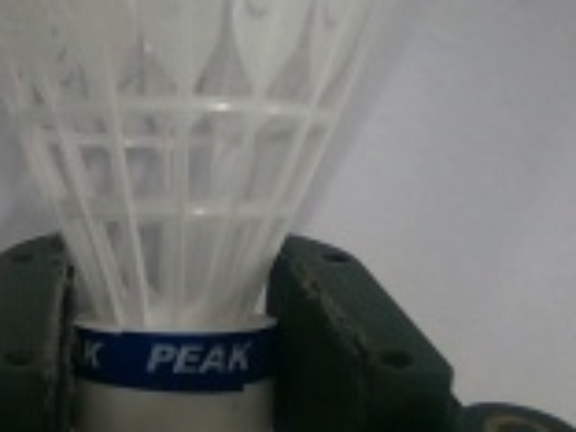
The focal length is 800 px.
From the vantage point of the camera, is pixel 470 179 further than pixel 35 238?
Yes

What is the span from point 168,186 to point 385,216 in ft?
0.21

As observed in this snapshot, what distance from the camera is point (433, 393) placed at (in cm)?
7.4

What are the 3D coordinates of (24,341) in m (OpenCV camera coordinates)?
(-0.024, 0.012, 0.070)

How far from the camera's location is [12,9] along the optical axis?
7.4 cm

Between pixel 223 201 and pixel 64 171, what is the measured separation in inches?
0.63

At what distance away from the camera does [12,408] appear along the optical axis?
0.07 metres

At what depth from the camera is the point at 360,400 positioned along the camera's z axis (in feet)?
0.24

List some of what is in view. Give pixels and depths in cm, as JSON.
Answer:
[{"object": "white feathered shuttlecock", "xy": [175, 86], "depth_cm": 7.6}]

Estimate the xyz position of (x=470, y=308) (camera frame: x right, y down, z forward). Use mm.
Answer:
(28, 15, 139)

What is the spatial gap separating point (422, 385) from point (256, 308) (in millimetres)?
26

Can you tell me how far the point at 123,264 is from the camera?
0.261 feet

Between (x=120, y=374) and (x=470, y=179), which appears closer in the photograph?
(x=120, y=374)

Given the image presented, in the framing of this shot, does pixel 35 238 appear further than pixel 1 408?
Yes

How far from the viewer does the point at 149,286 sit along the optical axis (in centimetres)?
8.0

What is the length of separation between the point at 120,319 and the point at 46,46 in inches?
1.11

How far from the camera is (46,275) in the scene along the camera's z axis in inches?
3.33

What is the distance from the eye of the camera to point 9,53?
75 mm
